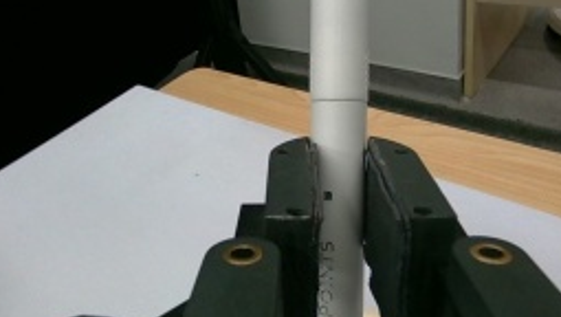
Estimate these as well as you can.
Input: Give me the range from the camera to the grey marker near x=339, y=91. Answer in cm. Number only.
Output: 9.5
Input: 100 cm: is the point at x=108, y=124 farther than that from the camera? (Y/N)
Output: N.
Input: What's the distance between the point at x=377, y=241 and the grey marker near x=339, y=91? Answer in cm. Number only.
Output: 3.0
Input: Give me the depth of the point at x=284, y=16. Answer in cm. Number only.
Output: 176.0
